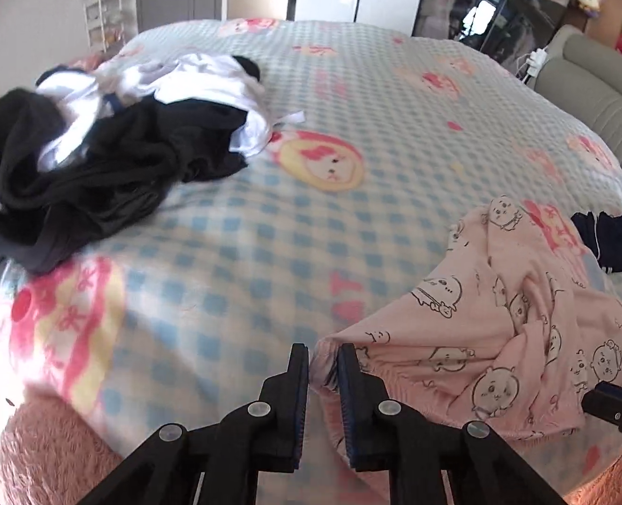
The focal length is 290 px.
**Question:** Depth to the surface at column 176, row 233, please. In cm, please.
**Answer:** I'd say 23.1 centimeters.

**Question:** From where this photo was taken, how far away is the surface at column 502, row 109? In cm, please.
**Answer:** About 63.1 centimeters from the camera.

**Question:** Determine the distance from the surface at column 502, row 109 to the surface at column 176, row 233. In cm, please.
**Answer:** They're about 87.4 centimeters apart.

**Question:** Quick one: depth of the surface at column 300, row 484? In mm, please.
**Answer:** The surface at column 300, row 484 sits about 127 millimeters away.

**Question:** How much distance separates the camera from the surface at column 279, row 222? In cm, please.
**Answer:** That's 24.6 centimeters.

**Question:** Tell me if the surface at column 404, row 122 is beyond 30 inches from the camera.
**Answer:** No

